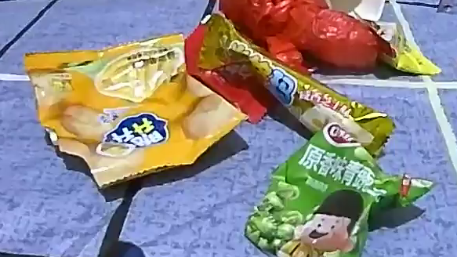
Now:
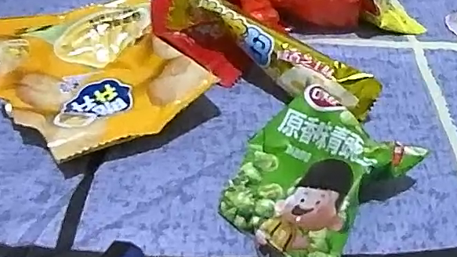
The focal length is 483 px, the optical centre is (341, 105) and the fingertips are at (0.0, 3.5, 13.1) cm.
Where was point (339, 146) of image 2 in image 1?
[352, 178]
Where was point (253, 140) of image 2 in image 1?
[277, 172]
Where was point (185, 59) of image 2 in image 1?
[216, 97]
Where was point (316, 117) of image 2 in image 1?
[333, 152]
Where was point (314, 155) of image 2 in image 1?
[331, 186]
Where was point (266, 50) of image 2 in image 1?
[289, 90]
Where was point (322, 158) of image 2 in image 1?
[337, 189]
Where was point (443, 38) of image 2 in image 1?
[456, 78]
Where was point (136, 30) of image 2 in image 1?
[171, 69]
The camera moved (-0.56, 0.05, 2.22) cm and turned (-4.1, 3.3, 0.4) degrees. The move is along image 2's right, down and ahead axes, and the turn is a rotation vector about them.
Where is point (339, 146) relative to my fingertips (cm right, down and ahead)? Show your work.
Match in image 1: (352, 178)
Lens distortion: small
Corrected for the turn = (352, 178) rotated by (4.1, -3.3, -0.4) degrees = (325, 143)
Shift in x = 325 − 339 = -14 px
Pixels from centre = 325 − 341 = -16 px
Depth = (focal length × move right − pixels from centre × move ahead) / shift = (483 × (-0.56) − (-16) × 2.22) / (-14) = (-270.48 − (-35.52)) / (-14) = -234.96 / (-14) = 16.8 cm
Right of the camera = (x − centre x) × depth / focal length = (339 − 341) × 16.8 / 483 = -0.1 cm
Down from the camera = (y − centre y) × depth / focal length = (146 − 105) × 16.8 / 483 = 1.4 cm
Offset = (right, down, depth) − fingertips = (-0.1, 1.4, 16.8) − (0.0, 3.5, 13.1) = (-0.1, -2.1, 3.7) cm
Between the fingers? no
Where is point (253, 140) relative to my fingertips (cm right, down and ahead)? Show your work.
Match in image 1: (277, 172)
Lens distortion: small
Corrected for the turn = (277, 172) rotated by (4.1, -3.3, -0.4) degrees = (249, 138)
Shift in x = 249 − 253 = -4 px, too small to triangulate
Depth by eye ≈ 19.7 cm
Right of the camera = (x − centre x) × depth / focal length = (253 − 341) × 19.7 / 483 = -3.6 cm
Down from the camera = (y − centre y) × depth / focal length = (140 − 105) × 19.7 / 483 = 1.4 cm
Offset = (right, down, depth) − fingertips = (-3.6, 1.4, 19.7) − (0.0, 3.5, 13.1) = (-3.6, -2.1, 6.6) cm
Between the fingers? no
